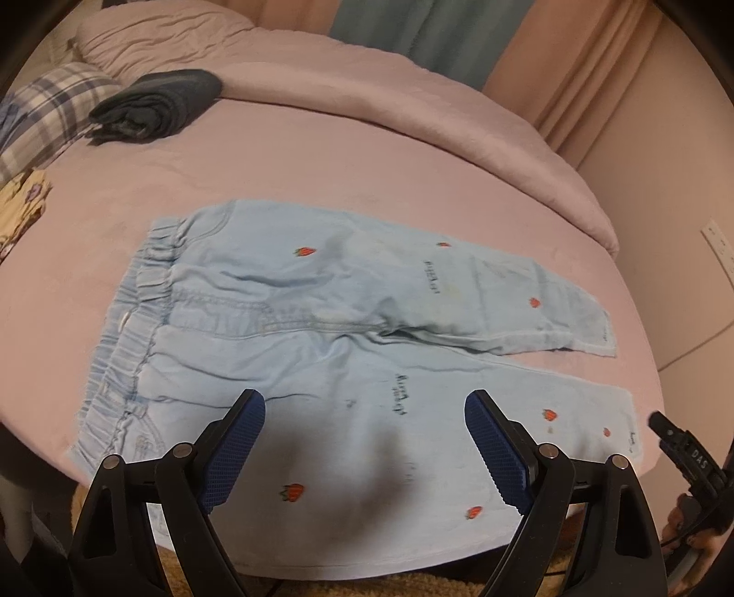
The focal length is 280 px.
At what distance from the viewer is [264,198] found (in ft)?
0.976

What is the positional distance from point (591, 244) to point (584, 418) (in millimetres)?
598

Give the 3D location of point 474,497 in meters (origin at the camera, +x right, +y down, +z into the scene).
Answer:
(0.090, 0.151, 0.187)

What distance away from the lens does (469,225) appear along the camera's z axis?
0.401 meters

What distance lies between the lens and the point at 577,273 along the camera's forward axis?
457 mm

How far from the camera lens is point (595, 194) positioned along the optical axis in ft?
3.233

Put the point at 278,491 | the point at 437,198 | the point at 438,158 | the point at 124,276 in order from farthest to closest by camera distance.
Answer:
the point at 438,158 → the point at 437,198 → the point at 124,276 → the point at 278,491

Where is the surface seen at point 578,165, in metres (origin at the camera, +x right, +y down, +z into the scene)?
(1.155, -0.813, 1.054)

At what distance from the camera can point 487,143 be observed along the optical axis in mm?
521

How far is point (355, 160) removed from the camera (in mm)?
405

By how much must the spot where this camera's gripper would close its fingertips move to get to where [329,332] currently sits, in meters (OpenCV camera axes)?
(-0.025, -0.023, 0.066)

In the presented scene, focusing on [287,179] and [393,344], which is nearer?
[393,344]

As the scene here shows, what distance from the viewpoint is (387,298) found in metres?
0.204

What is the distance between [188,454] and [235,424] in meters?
0.021

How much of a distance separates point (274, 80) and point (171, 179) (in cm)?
35.4

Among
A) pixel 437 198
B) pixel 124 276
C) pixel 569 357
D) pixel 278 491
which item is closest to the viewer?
pixel 278 491

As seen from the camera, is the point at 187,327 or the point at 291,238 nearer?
the point at 187,327

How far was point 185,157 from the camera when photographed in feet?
0.984

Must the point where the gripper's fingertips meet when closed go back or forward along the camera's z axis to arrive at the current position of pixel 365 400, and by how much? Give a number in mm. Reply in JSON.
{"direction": "forward", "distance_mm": 73}

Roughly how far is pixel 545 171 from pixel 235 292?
0.755m

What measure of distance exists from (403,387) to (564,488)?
17.2 cm

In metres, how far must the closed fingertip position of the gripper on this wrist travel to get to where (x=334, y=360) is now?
0.065

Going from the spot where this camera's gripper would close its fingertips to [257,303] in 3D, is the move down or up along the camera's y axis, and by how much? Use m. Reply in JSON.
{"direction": "up", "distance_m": 0.043}

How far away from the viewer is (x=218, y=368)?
0.174 meters

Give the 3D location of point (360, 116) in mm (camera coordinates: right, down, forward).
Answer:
(-12, -420, 496)

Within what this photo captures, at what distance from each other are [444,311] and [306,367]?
11.9 cm

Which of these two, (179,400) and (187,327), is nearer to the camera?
(179,400)
